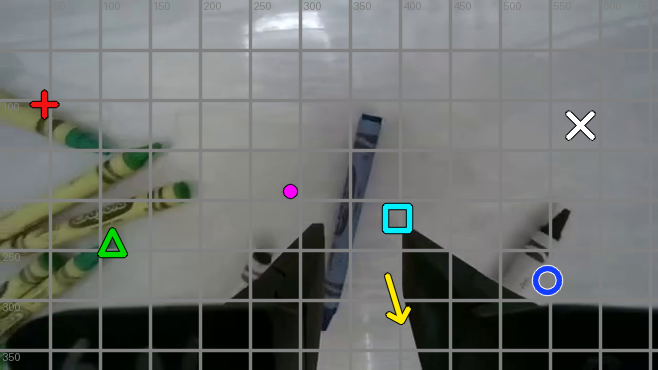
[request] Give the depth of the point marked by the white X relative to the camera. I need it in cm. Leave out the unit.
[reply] 12.3
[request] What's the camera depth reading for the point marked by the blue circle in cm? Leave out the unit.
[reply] 13.6
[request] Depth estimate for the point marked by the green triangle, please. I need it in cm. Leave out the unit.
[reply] 13.8
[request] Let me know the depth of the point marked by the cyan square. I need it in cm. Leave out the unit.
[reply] 13.3
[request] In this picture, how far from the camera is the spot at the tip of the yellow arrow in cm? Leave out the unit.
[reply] 14.3
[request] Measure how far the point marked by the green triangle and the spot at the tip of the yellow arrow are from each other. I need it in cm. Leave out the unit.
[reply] 12.7
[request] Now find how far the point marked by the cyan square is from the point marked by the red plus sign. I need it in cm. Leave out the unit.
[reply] 14.4
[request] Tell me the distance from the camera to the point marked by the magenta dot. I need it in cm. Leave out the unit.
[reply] 13.2
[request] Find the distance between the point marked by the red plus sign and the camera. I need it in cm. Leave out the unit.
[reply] 12.7
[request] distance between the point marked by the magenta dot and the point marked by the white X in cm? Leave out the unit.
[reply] 11.2
